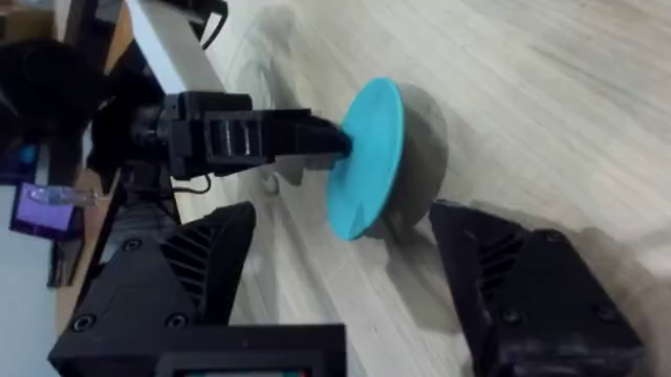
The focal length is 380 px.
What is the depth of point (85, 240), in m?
1.459
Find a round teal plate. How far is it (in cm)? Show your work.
Position in the image: (362, 177)
Edge pixels: (346, 239), (387, 79)
Size in pixels = sqrt((387 - 346)^2 + (239 - 79)^2) = 165 px
Physical size ≈ 10.9 cm
Distance = focal length * physical size / size in pixels = 380 * 10.9 / 165 = 25.1 cm
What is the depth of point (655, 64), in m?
0.168
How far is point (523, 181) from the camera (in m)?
0.205
